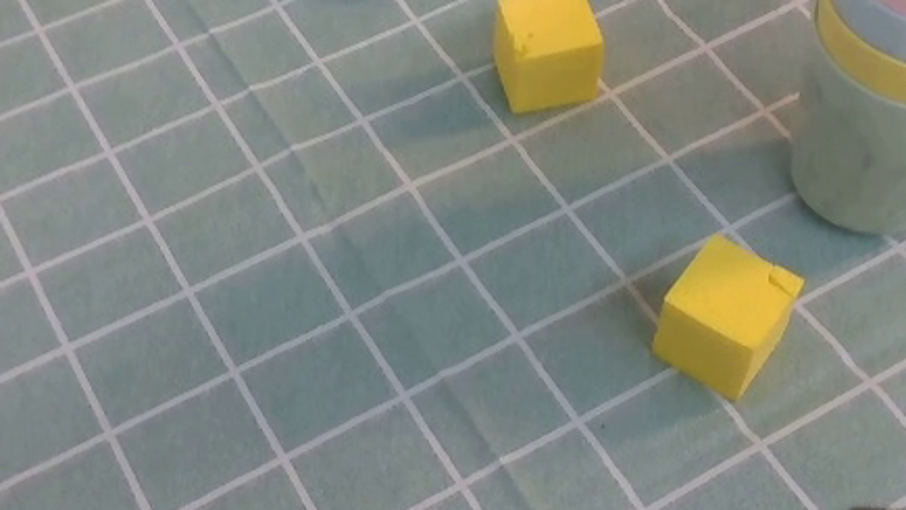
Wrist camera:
Measure the width of the yellow cube seen at 723,319 from the image.
Best guess: 3.9 cm.
Estimate depth: the yellow cube seen at 723,319.
Approximately 42.5 cm.
